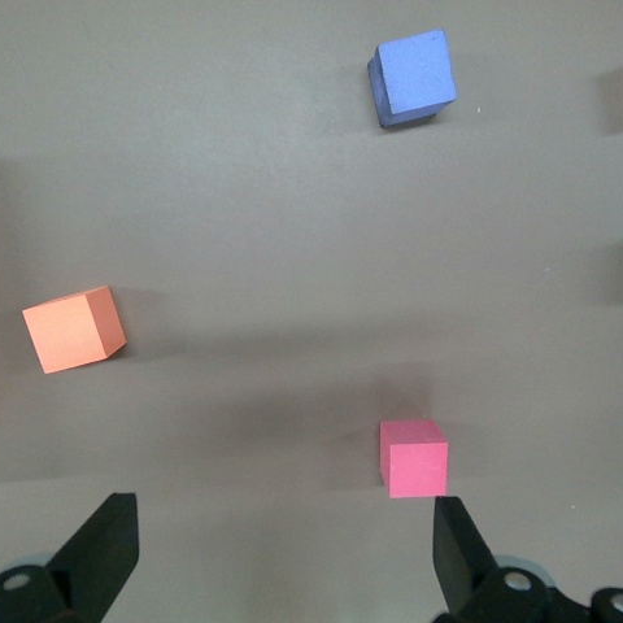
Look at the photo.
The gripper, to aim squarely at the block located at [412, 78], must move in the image up.
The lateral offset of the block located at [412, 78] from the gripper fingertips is 9.0 centimetres right.
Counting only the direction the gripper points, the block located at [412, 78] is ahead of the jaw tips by 29.0 centimetres.
